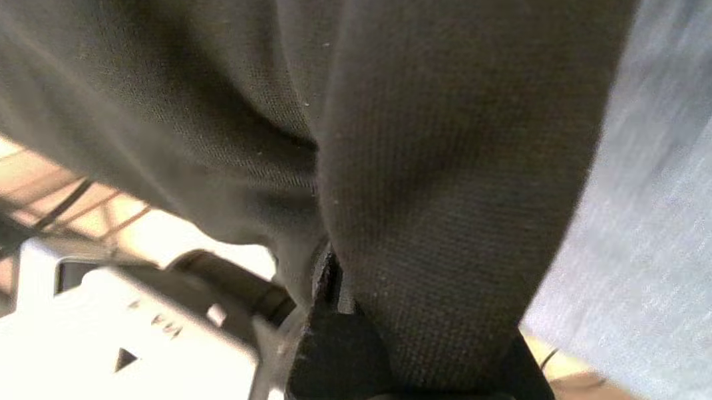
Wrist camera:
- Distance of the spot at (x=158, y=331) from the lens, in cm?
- Around 38.2 centimetres
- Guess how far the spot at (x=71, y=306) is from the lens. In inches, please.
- Around 14.7 inches
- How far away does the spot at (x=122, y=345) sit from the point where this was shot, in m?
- Around 0.365 metres
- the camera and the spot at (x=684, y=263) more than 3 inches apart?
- Yes
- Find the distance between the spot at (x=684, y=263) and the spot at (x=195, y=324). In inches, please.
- Around 14.6 inches
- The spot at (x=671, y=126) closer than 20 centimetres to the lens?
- Yes
